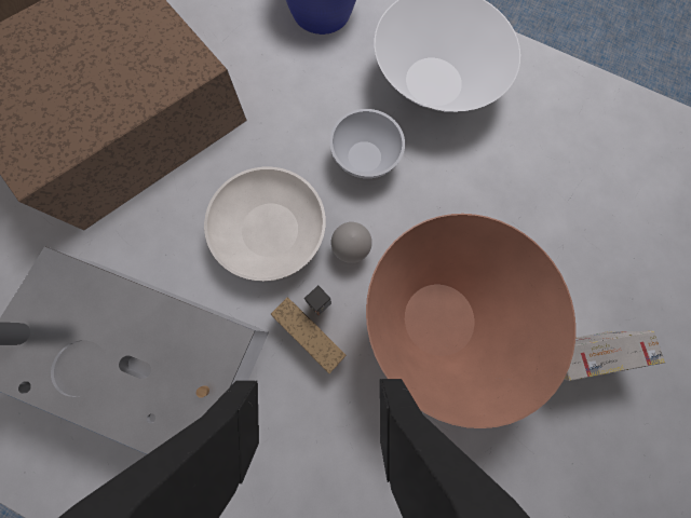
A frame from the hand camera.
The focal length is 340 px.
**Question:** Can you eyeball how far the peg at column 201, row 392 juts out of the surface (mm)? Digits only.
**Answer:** 6

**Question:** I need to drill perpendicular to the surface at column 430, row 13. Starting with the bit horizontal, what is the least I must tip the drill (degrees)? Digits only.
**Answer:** 40

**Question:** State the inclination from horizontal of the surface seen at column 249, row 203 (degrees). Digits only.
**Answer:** 27

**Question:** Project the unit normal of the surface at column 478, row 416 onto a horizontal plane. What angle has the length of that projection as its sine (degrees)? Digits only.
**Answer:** 65

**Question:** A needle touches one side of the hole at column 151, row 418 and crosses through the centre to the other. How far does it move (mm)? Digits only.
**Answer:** 7

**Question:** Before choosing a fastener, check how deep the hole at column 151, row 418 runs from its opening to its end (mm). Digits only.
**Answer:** 5

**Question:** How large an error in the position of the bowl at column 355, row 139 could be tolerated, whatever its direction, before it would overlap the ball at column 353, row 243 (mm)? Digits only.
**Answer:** 49

